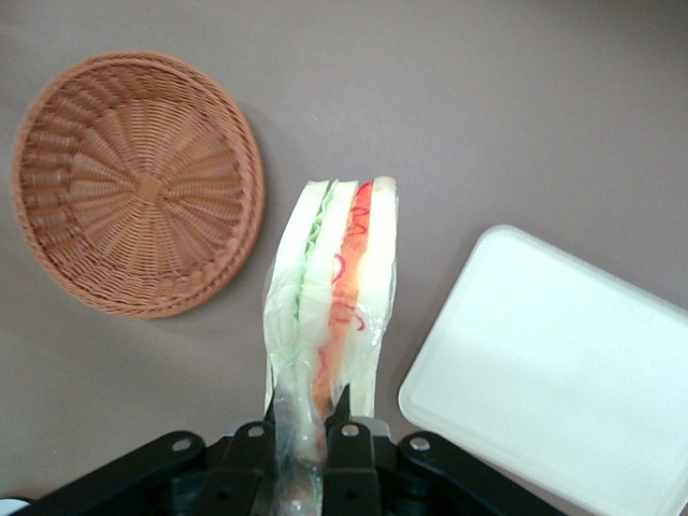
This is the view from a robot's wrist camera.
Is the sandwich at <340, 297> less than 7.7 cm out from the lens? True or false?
False
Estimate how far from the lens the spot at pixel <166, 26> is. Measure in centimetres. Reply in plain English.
It's 49.1 cm away.
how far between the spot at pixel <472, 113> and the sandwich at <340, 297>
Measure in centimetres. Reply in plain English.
They're about 39.8 cm apart.
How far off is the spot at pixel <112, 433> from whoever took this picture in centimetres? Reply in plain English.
I'd say 55.2 cm.
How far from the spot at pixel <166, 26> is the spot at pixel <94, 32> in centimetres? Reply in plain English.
About 8.9 cm apart.
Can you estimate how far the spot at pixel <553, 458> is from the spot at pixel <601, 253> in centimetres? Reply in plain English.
About 25.9 cm apart.
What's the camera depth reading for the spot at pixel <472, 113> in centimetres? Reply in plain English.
It's roughly 48.0 cm from the lens.
